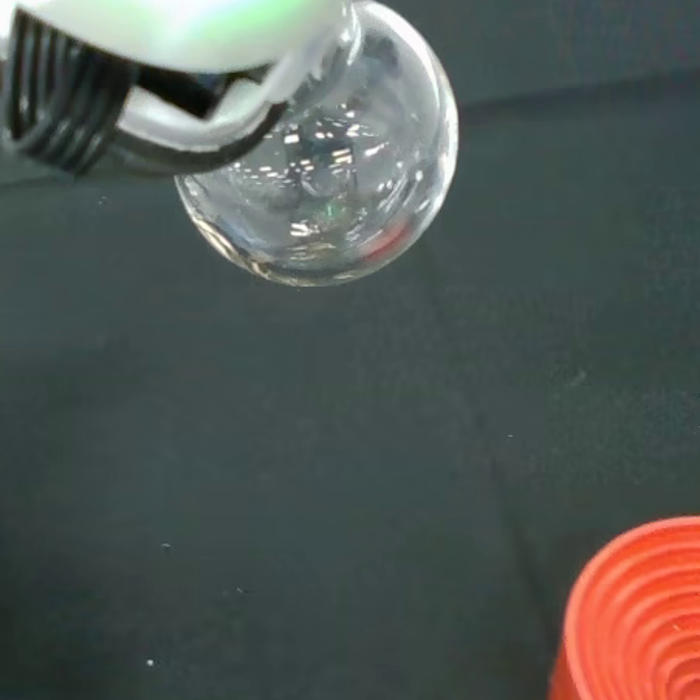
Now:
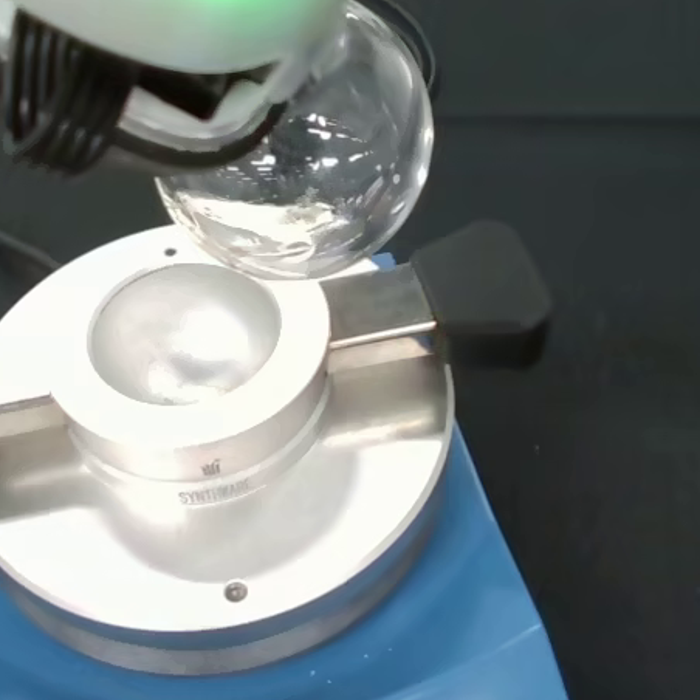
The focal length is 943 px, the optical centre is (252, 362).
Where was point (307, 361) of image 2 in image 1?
out of view
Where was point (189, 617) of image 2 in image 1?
out of view
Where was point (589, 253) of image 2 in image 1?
[91, 278]
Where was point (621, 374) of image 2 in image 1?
[109, 374]
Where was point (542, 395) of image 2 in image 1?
[41, 407]
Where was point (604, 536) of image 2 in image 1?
[81, 513]
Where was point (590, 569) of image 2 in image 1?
[67, 544]
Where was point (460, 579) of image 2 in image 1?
out of view
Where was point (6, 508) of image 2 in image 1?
out of view
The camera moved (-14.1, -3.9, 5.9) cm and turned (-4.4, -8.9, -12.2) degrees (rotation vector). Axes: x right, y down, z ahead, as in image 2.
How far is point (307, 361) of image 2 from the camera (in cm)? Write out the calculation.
In image 1: out of view, so can't triangulate
Estimated depth: about 24.3 cm
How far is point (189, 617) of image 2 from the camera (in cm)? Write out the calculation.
In image 1: out of view, so can't triangulate
Estimated depth: about 23.1 cm
